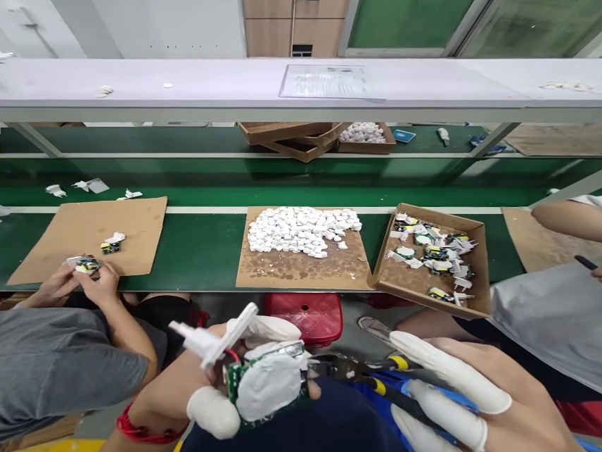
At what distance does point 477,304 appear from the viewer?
0.613 m

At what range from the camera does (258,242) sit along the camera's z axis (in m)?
0.658

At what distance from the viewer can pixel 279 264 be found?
2.146 feet

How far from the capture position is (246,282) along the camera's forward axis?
604 mm

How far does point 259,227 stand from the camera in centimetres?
68.2

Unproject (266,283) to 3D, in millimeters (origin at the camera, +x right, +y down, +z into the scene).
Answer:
(-98, 214, 614)

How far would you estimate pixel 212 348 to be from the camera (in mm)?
125

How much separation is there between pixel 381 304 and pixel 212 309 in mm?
951

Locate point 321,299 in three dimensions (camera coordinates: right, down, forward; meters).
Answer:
(0.074, 0.378, 0.875)

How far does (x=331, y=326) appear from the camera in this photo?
0.834 metres

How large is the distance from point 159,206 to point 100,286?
1.249 ft

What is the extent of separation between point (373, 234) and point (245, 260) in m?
0.430

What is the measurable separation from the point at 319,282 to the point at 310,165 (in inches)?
31.75

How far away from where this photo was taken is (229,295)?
1247 millimetres

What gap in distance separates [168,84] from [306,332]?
1049 millimetres

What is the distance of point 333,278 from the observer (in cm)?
64.3

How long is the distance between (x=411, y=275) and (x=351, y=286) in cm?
18.2

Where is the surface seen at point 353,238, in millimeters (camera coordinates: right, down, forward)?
(166, 53, 745)
